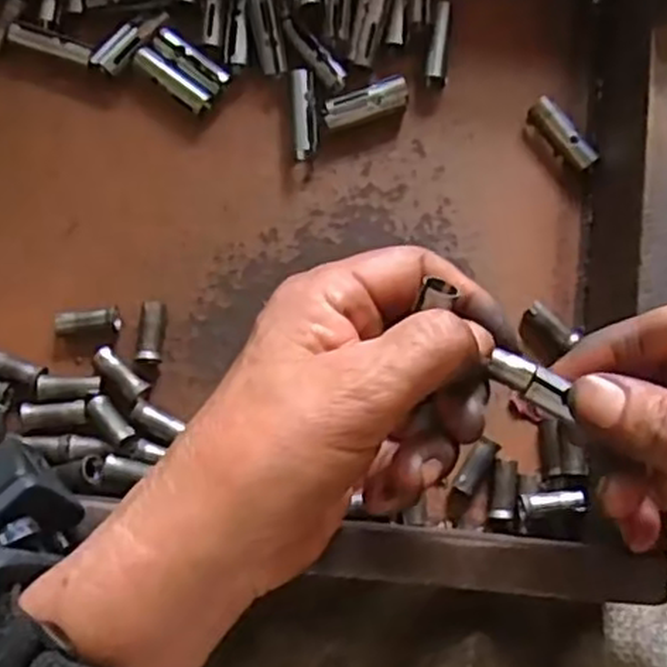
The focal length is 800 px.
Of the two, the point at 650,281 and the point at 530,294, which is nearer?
the point at 650,281

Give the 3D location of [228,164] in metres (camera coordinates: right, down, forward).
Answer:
(-0.046, -0.074, 0.351)

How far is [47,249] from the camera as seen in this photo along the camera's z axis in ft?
1.12

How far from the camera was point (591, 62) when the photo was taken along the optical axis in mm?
360

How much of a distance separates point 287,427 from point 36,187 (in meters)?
0.20

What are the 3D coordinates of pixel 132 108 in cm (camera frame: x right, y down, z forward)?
(-8.7, -9.8, 34.9)

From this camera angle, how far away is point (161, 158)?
35.0 cm

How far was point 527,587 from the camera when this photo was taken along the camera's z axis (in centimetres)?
27.6

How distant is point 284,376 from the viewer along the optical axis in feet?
0.73

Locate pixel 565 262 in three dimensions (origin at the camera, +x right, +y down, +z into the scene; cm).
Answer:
(10.2, -3.1, 34.9)

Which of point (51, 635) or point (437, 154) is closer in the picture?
point (51, 635)

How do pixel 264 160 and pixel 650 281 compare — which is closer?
pixel 650 281

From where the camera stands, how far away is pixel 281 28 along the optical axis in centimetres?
34.7

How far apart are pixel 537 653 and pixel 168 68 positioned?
0.945 ft

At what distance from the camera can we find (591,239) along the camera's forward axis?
1.150 feet

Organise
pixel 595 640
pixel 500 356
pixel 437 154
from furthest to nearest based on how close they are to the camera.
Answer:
pixel 437 154 > pixel 595 640 > pixel 500 356

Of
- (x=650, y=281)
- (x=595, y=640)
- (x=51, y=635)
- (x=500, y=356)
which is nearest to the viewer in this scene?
(x=51, y=635)

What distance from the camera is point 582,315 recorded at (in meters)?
0.34

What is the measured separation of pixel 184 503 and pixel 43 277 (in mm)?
165

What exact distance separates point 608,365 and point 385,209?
0.443 ft

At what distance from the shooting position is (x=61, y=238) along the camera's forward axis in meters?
0.34

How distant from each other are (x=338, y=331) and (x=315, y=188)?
128 mm

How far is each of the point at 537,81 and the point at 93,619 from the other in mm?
290
